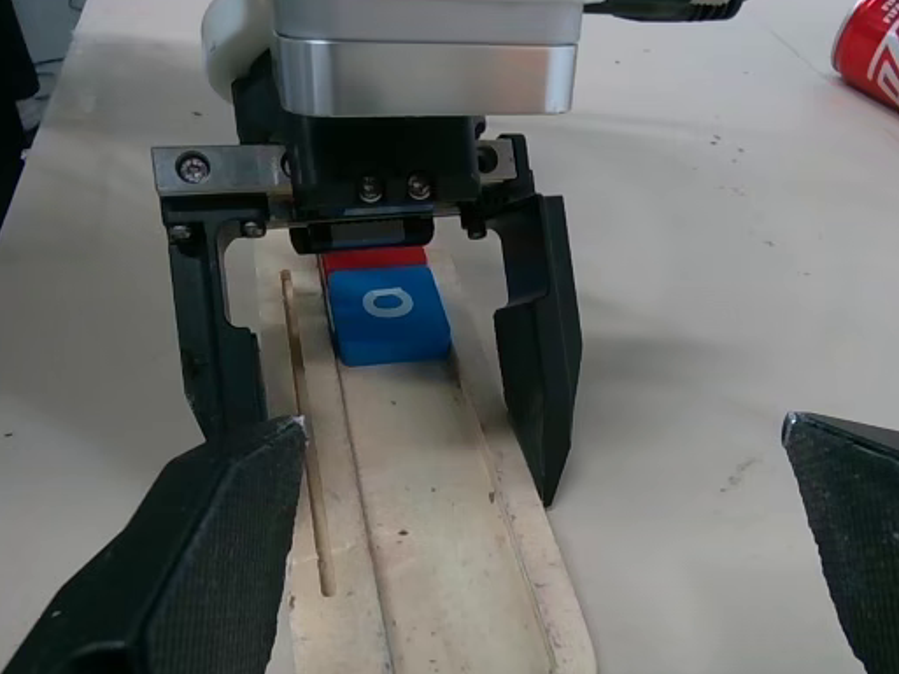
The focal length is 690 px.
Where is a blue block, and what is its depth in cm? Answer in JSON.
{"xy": [386, 312], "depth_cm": 19.2}
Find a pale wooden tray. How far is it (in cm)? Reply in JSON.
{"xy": [440, 627], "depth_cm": 14.3}
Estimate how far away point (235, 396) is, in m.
0.142
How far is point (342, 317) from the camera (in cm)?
18.9
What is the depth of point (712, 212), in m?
0.263
